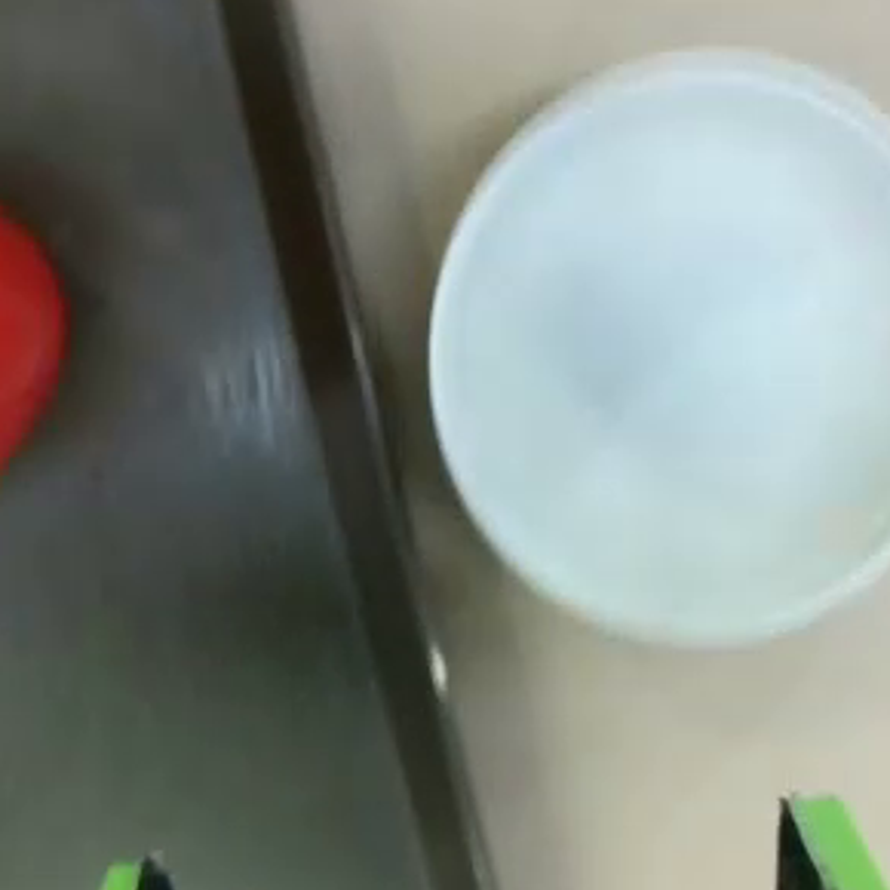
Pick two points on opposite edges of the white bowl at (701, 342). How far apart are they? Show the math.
Actual span ≈ 13.9 cm
Opposite edges: (705, 53), (705, 646)
Span in the image = 646 − 53 = 593 px
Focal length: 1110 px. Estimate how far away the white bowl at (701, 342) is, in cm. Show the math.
Distance = focal length × actual span ÷ span in the image = 1110 × 13.9 ÷ 593 = 26.0 cm
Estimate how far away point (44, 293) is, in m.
0.242
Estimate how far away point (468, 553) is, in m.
0.266
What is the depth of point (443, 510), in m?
0.263
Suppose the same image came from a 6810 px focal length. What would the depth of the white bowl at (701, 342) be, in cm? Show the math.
Distance = focal length × actual span ÷ span in the image = 6810 × 13.9 ÷ 593 = 159.6 cm
